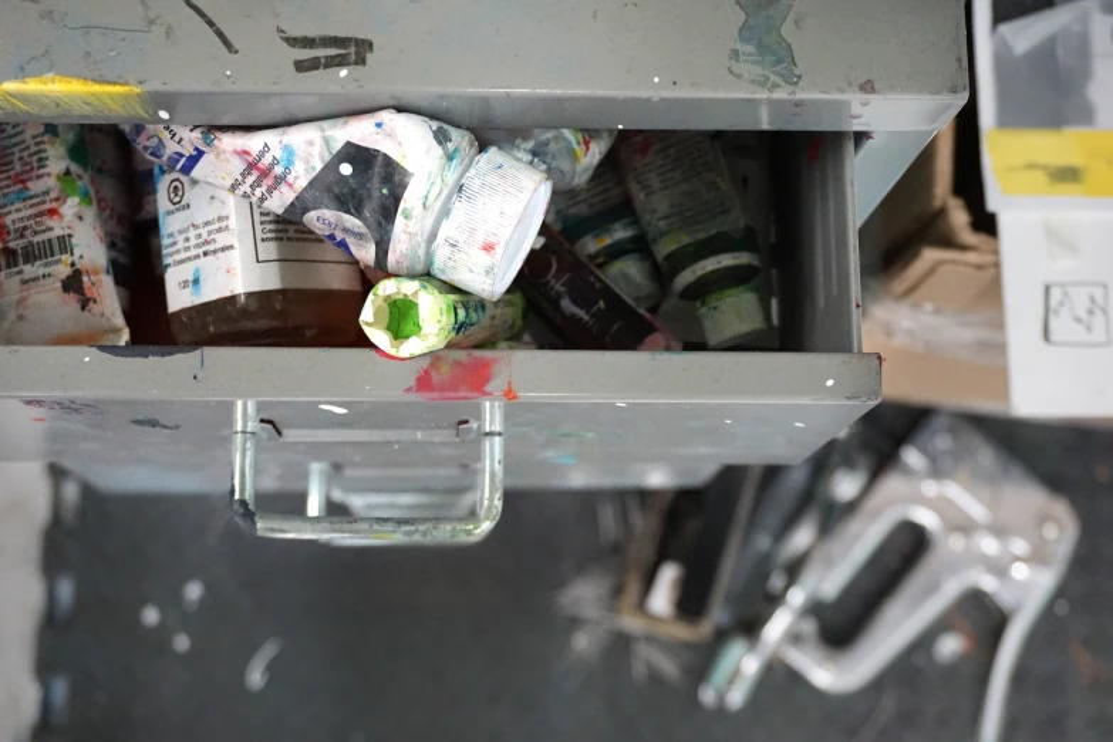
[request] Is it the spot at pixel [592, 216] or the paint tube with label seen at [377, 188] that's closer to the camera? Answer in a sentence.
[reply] When the spot at pixel [592, 216] and the paint tube with label seen at [377, 188] are compared by distance to the camera, the closer is the paint tube with label seen at [377, 188].
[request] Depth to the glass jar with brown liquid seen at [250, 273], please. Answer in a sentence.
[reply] The glass jar with brown liquid seen at [250, 273] lies at roughly 44.4 cm from the camera.
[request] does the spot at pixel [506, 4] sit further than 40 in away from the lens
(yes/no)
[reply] No
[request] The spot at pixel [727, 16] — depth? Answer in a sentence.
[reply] From the viewpoint of this photo, the spot at pixel [727, 16] is 40.7 cm away.
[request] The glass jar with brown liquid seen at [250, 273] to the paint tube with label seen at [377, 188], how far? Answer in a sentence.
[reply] The real-world distance between the glass jar with brown liquid seen at [250, 273] and the paint tube with label seen at [377, 188] is approximately 6.1 cm.
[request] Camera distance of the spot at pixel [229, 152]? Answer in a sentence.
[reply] From where the picture was taken, the spot at pixel [229, 152] is about 42.6 cm away.
